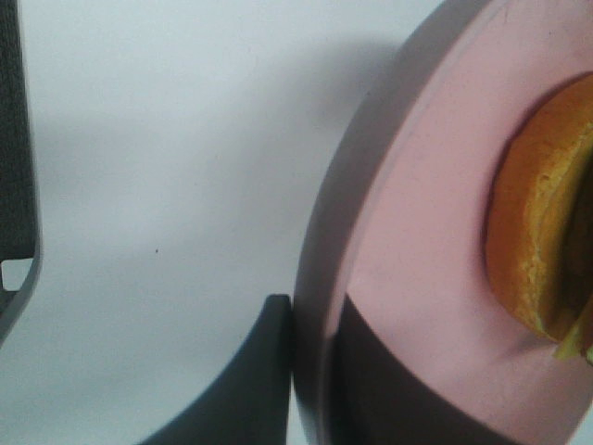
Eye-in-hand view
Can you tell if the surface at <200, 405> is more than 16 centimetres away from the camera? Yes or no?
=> No.
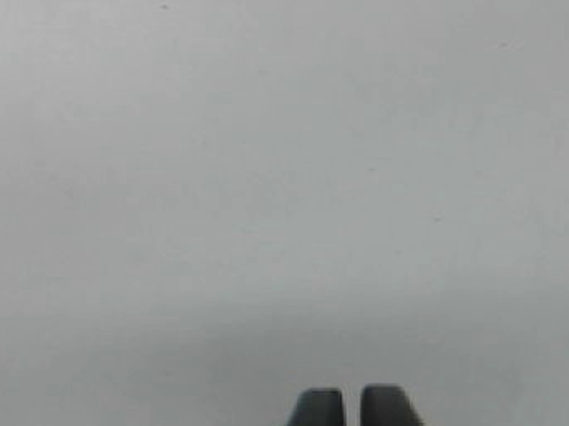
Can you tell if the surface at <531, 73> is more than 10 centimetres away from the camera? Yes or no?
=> Yes.
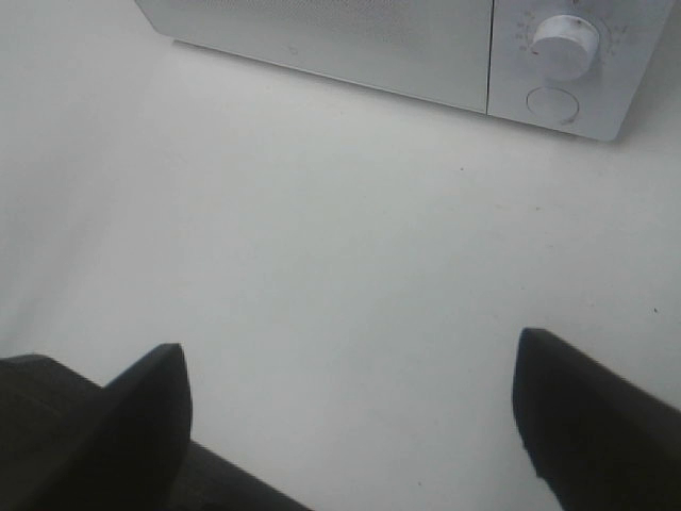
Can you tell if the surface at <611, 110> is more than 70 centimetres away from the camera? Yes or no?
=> No.
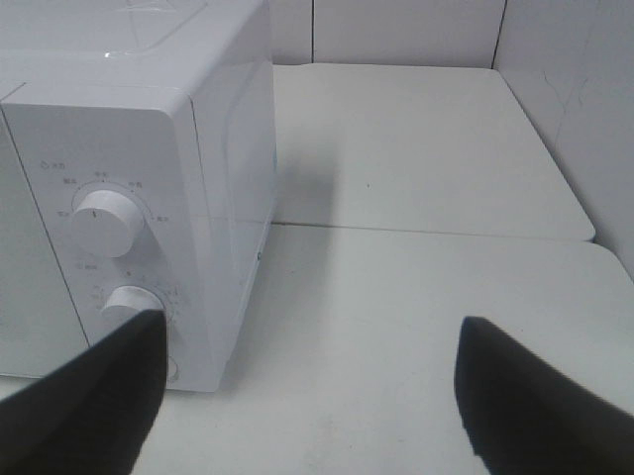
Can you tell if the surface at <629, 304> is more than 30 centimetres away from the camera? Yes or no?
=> Yes.
